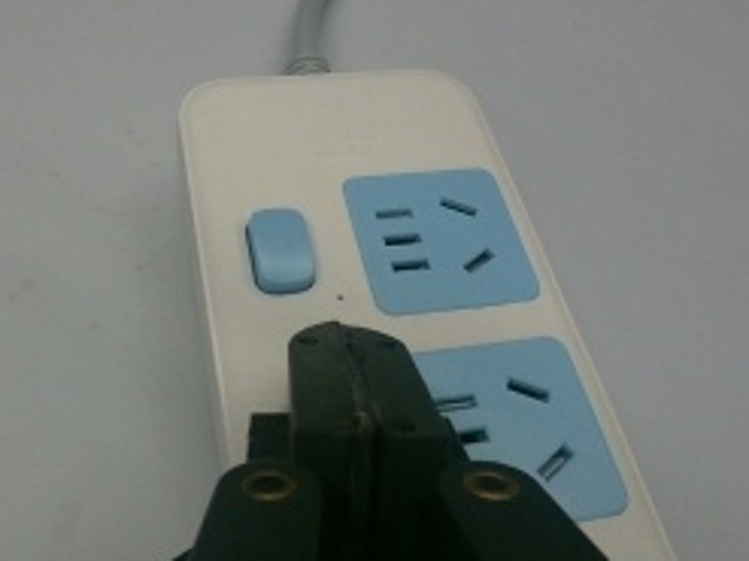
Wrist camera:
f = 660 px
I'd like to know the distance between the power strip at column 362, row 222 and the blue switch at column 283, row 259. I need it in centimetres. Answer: 2.0 centimetres
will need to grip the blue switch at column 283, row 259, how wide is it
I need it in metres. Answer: 0.012 metres
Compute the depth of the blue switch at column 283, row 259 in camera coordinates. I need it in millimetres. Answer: 125 millimetres
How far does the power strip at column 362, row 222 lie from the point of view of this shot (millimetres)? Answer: 133 millimetres
